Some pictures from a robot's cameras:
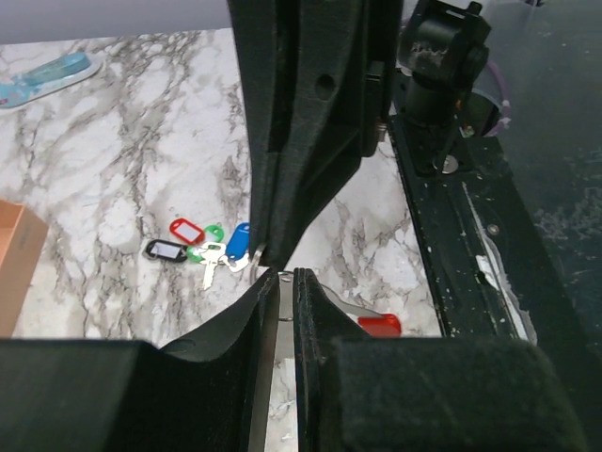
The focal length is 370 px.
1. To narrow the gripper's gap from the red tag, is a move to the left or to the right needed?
left
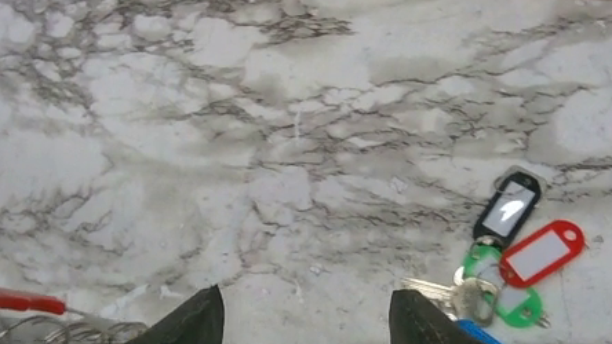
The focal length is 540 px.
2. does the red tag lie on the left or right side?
right
